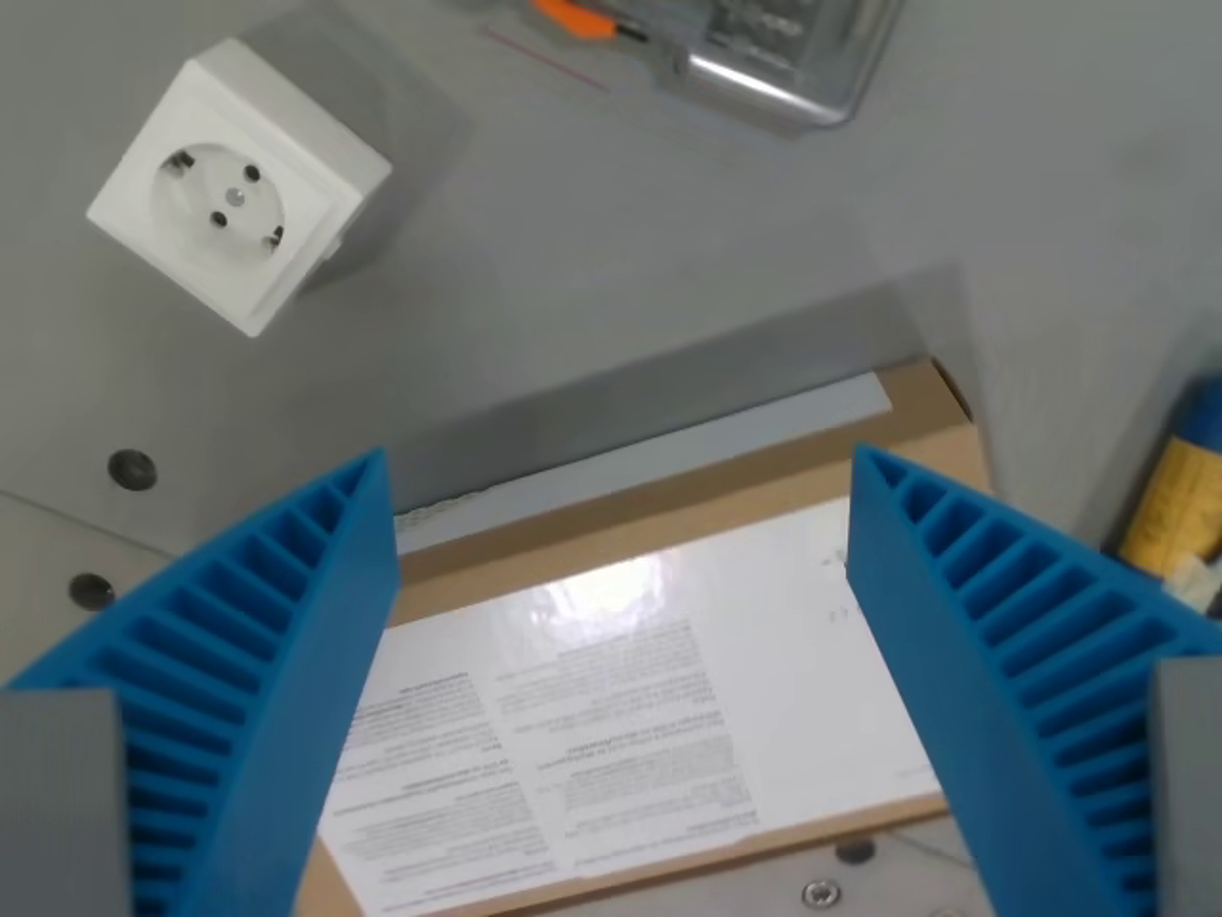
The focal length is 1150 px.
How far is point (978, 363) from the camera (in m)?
0.42
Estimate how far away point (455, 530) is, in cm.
41.9
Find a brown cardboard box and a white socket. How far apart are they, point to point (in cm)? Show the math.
Brown cardboard box: pixel (791, 476), depth ≈ 37.6 cm
White socket: pixel (239, 186), depth ≈ 36.3 cm
Offset in the image plane ≈ 19.7 cm
Depth offset = 37.6 - 36.3 = 1.3 cm
Total distance = sqrt(offset in the image plane^2 + depth offset^2) = sqrt(19.7^2 + 1.3^2) = 19.7 cm
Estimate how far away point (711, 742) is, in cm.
41.8
